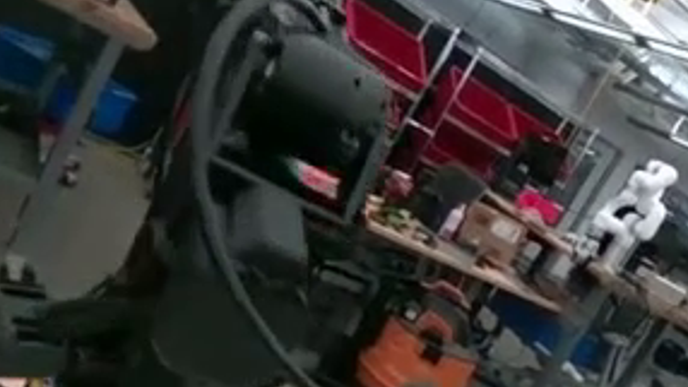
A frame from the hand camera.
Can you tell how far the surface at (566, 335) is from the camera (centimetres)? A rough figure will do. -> About 370 cm.
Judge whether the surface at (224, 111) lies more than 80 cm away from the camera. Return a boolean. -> false
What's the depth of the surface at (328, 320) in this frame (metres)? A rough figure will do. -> Close to 3.26 m.
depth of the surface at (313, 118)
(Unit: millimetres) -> 377 mm from the camera.
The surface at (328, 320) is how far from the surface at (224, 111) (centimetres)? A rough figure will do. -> I get 295 cm.
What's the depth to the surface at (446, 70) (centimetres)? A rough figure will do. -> 491 cm.
